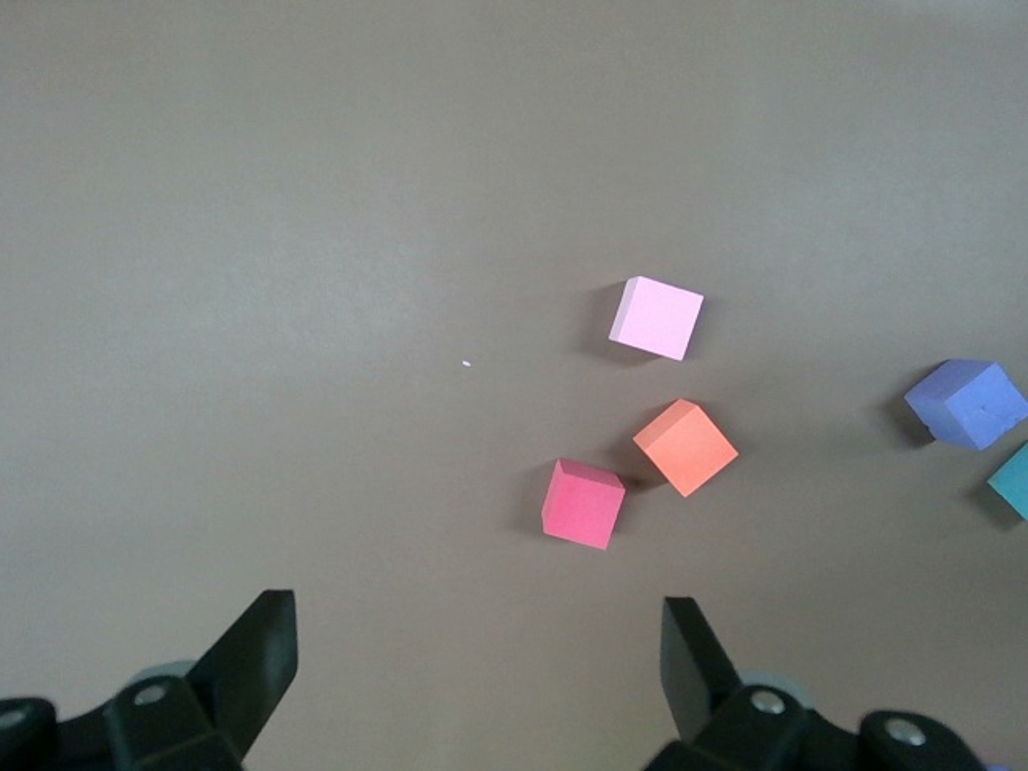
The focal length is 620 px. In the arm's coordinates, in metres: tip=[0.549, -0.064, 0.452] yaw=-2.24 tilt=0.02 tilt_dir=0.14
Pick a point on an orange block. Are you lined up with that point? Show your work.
Orange block: at (683, 440)
Spot straight below the gripper: (517, 421)
Gap right in the image: about 0.151 m
Gap up in the image: about -0.013 m
Image right, in the arm's axes = (cos(yaw), sin(yaw)) = (cos(-2.24), sin(-2.24)) = (-0.620, -0.784)
Image up, in the arm's axes = (-sin(yaw), cos(yaw)) = (0.784, -0.620)
Move = gap right * image right + gap up * image up = 0.151 * (-0.620, -0.784) + (-0.013) * (0.784, -0.620) = (-0.104, -0.110) m
Goal = tip + move = (0.549, -0.064) + (-0.104, -0.110) = (0.445, -0.174) m
Distance to move = sqrt((-0.104)^2 + (-0.110)^2) = 0.151 m
Lined up (within 0.02 m)? 0.151 >= 0.02, so no
